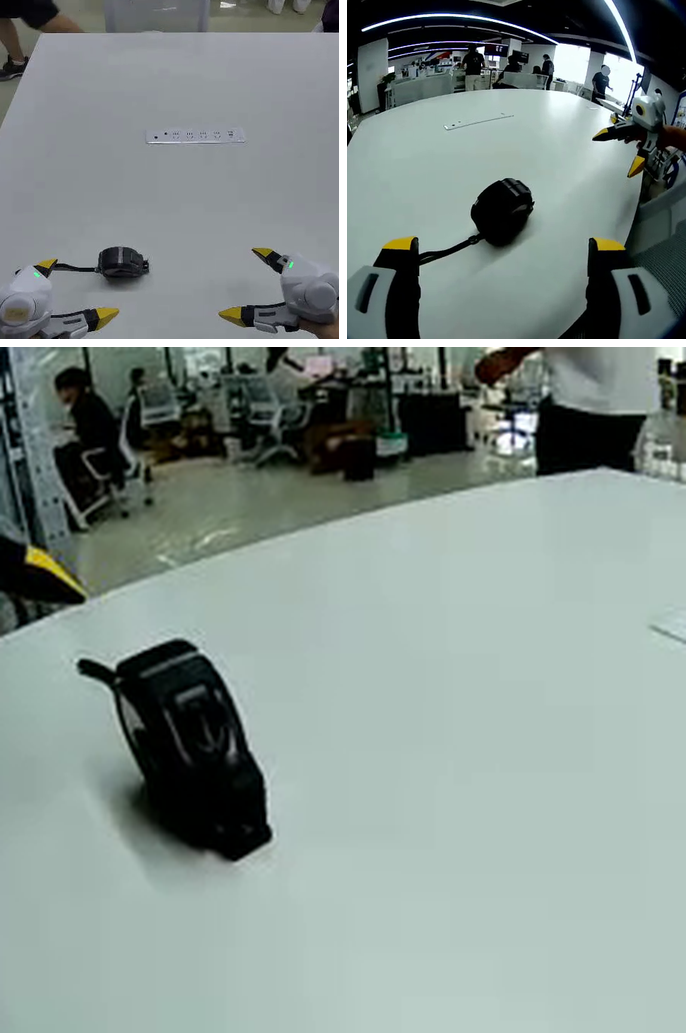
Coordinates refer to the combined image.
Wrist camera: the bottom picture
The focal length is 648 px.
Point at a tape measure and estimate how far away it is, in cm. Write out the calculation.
Location: (191, 743)
Endpoints: (138, 652), (248, 847)
Size in the image = √((248 - 138)² + (847 - 652)²) = 224 px
Physical size ≈ 10.8 cm
Distance from the camera = focal length · physical size / size in the image = 648 · 10.8 / 224 = 31.2 cm
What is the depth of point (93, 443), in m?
3.79
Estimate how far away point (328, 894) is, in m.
0.28
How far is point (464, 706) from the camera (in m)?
0.40
